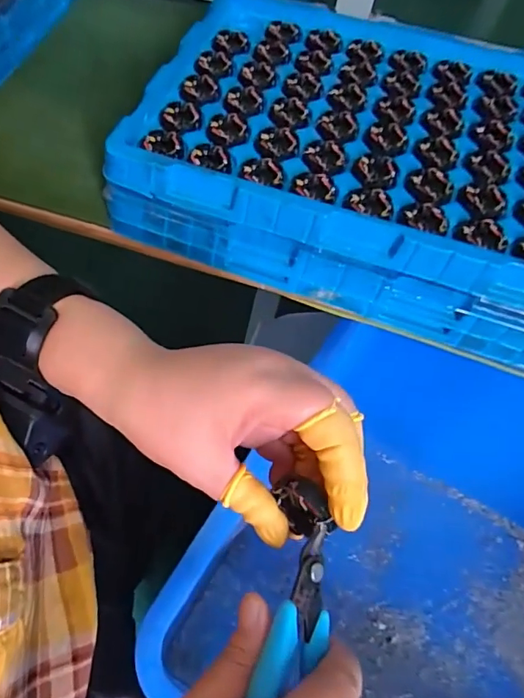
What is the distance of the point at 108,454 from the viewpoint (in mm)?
396

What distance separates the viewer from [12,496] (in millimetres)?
207

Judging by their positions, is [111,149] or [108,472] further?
[108,472]

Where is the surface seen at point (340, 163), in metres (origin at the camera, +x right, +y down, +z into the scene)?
(0.050, -0.134, 0.382)

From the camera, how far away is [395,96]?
43.6 cm

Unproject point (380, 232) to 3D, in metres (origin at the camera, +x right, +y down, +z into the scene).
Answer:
(0.070, -0.074, 0.338)

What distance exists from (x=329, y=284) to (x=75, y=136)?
0.29m

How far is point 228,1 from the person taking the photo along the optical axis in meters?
0.47

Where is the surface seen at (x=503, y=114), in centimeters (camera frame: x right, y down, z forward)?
(18.6, -18.7, 44.5)

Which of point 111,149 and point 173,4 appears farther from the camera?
point 173,4

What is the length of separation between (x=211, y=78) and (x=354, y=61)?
0.13m

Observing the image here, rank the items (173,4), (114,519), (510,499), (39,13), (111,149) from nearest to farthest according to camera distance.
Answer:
(111,149) < (114,519) < (39,13) < (173,4) < (510,499)

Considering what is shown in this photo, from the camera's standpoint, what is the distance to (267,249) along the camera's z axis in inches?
14.41

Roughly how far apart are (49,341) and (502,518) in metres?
0.78

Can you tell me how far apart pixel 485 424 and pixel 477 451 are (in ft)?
0.15

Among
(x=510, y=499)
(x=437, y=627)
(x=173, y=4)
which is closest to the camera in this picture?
(x=173, y=4)

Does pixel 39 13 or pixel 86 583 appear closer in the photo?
pixel 86 583

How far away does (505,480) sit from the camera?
834 mm

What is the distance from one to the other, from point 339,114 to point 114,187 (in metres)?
0.19

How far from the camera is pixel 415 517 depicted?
2.569ft

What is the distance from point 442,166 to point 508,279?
0.11 metres

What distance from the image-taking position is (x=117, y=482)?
39.1cm

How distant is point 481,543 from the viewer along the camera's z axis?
2.548 feet
